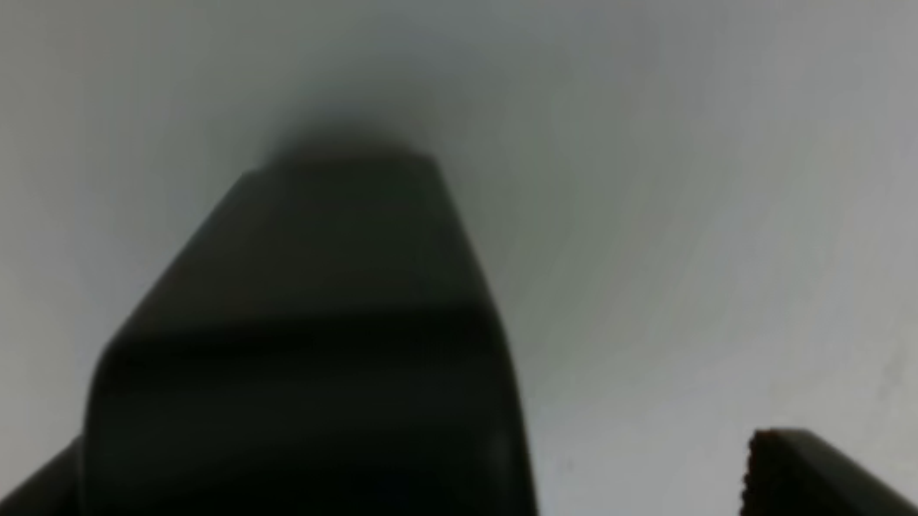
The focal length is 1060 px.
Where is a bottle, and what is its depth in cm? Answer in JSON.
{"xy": [313, 379], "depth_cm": 8.4}
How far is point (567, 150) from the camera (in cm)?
16.8
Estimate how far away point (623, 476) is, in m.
0.181
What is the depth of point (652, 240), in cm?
17.2
